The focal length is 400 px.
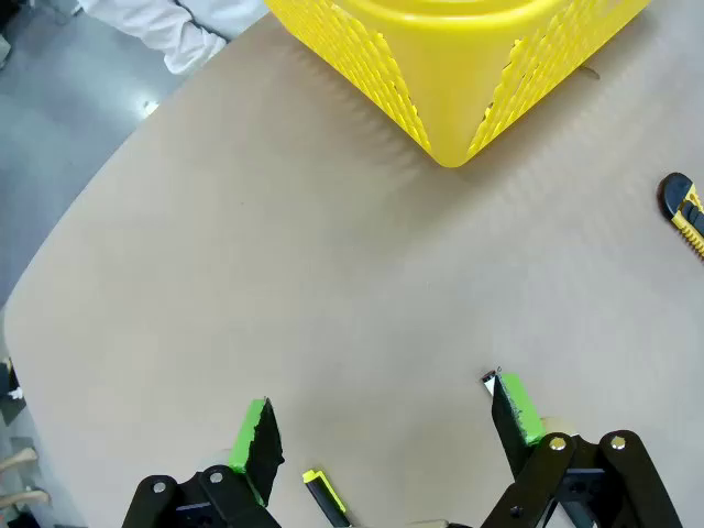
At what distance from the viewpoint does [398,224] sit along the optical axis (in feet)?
0.825

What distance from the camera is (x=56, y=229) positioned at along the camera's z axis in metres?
0.323

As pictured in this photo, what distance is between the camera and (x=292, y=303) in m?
0.259

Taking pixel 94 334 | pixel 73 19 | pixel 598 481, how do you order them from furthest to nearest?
pixel 73 19
pixel 94 334
pixel 598 481

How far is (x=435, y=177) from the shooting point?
0.823 ft

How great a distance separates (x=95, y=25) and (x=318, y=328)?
256.4 centimetres

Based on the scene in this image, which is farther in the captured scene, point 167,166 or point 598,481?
point 167,166

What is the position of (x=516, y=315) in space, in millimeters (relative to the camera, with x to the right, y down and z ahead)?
(101, 28, 229)

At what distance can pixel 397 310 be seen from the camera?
9.63 inches

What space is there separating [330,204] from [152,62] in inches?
70.40

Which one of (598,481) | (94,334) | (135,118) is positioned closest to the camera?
(598,481)

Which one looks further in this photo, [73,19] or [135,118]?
[73,19]

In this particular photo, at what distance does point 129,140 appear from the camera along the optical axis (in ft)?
1.029

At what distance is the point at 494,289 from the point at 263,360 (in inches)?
6.15

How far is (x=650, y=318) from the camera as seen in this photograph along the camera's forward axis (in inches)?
8.20

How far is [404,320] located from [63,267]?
318 mm

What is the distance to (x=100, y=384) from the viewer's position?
286mm

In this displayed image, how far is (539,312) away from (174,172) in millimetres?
288

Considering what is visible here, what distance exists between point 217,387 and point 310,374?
0.071 metres

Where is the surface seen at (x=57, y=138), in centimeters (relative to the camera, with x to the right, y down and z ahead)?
(-151.4, -67.6, 158.3)

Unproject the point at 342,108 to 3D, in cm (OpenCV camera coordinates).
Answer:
(-0.6, -11.6, 27.1)

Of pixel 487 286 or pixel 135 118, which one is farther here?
pixel 135 118

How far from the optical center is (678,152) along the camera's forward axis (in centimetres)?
21.5
